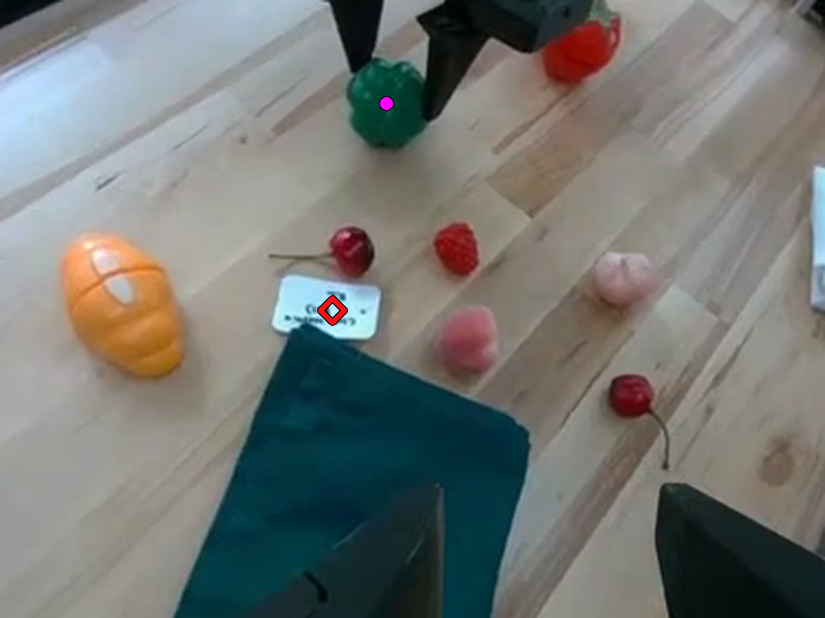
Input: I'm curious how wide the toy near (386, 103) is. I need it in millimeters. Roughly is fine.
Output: 39
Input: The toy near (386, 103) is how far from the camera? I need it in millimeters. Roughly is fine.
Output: 378
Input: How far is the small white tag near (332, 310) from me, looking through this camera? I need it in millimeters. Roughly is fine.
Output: 355
